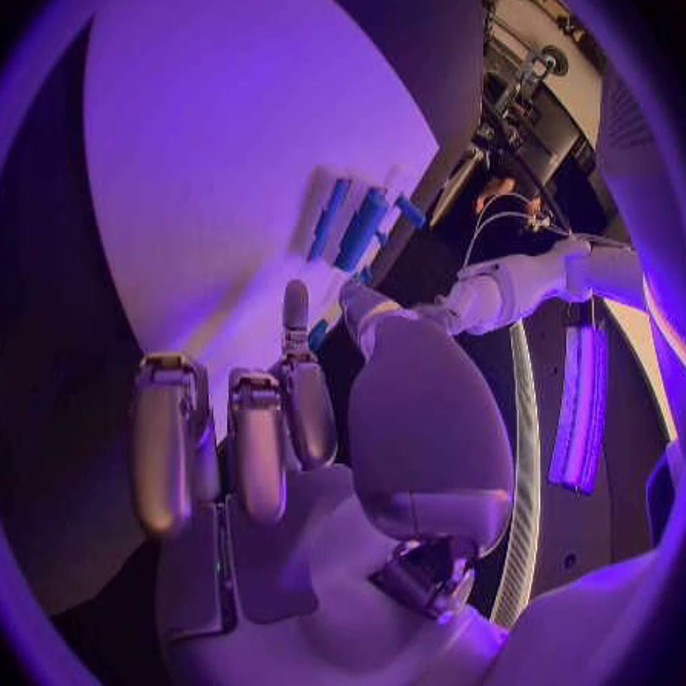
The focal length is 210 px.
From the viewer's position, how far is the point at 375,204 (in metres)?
0.14

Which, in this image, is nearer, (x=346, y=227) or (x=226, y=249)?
(x=226, y=249)

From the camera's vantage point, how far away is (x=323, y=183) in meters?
0.12

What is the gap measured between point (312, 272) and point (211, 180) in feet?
0.47

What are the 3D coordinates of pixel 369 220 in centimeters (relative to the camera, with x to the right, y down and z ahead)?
(2.1, -7.7, 15.2)

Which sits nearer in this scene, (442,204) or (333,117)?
(333,117)

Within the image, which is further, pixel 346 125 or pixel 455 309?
pixel 455 309

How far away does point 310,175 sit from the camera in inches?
4.33

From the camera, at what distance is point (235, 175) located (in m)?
0.07

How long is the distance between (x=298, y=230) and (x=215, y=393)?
14.7cm

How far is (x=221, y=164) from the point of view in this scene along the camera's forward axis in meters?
0.06

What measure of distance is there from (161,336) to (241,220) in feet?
0.21

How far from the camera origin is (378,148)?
0.14 m

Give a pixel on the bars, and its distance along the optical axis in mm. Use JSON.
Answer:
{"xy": [352, 227], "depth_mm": 158}

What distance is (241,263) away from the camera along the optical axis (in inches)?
4.35

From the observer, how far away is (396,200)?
0.25m

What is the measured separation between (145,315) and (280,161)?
89 mm

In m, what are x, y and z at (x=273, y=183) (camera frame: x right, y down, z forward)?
(-0.035, -0.067, 0.092)
